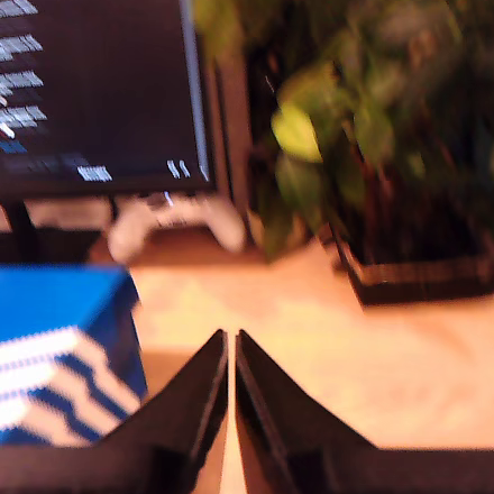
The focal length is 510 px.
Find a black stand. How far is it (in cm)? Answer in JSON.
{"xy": [29, 245], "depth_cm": 63.7}
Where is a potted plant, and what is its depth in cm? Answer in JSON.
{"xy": [411, 97], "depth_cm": 36.1}
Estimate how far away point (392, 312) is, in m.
0.455
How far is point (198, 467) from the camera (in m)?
0.083
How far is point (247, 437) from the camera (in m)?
0.103
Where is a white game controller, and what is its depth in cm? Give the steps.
Pixel: (164, 211)
Edge pixels: (110, 231), (241, 219)
Apparent span = √((241 - 110)² + (231 - 219)²) = 132 px
Physical span ≈ 15.4 cm
Distance = focal length · physical span / apparent span = 510 · 15.4 / 132 = 59.5 cm
